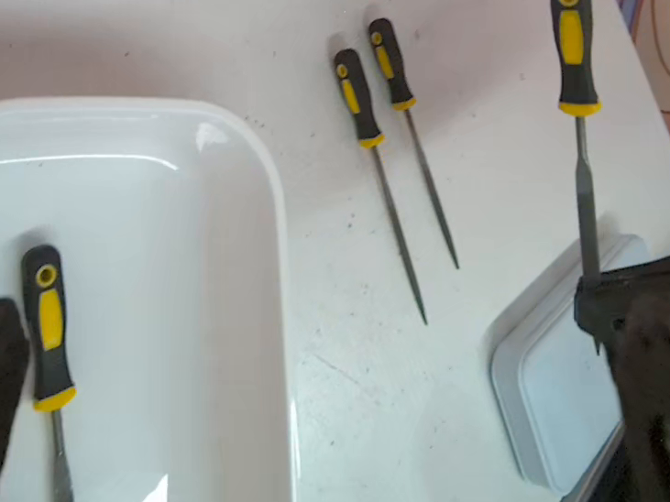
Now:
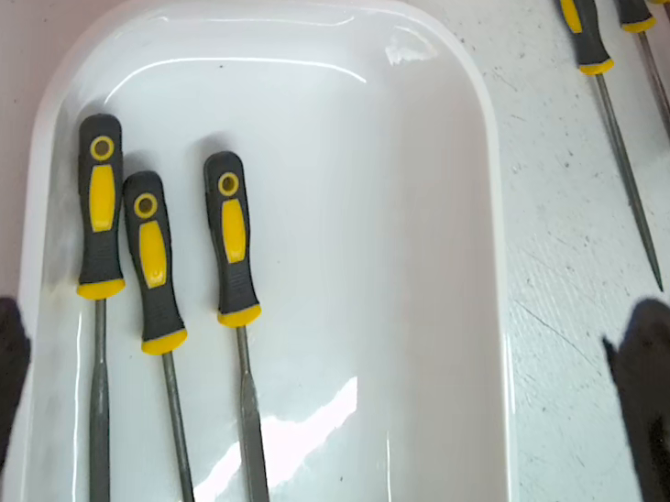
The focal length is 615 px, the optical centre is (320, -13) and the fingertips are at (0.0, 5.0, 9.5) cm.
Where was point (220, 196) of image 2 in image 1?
[37, 288]
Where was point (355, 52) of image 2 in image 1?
[167, 143]
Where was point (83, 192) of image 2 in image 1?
out of view
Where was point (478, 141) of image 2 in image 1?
[270, 215]
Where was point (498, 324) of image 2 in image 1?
[285, 375]
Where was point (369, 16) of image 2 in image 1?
[179, 116]
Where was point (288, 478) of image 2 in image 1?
out of view
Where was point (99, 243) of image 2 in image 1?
out of view
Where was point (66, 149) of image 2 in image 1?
out of view
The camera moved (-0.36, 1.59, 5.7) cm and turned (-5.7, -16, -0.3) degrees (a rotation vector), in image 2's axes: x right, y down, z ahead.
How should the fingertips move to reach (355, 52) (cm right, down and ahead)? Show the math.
Same point in image 1: (167, 143)
Lens distortion: small, but non-square pixels can throw off triangulation
Depth: about 28.0 cm
Right of the camera: about 1.6 cm
Down from the camera: about 2.8 cm
From the fingertips = (right, down, depth) - fingertips = (1.6, 2.8, 28.0) - (0.0, 5.0, 9.5) = (1.6, -2.2, 18.5) cm
Would closing now pinch that exact spot? no
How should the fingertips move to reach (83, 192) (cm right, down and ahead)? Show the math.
Same point in image 1: out of view, so can't triangulate
Depth: about 22.8 cm
Right of the camera: about -8.8 cm
Down from the camera: about 7.1 cm
From the fingertips = (right, down, depth) - fingertips = (-8.8, 7.1, 22.8) - (0.0, 5.0, 9.5) = (-8.8, 2.1, 13.3) cm
Would closing now pinch that exact spot? no
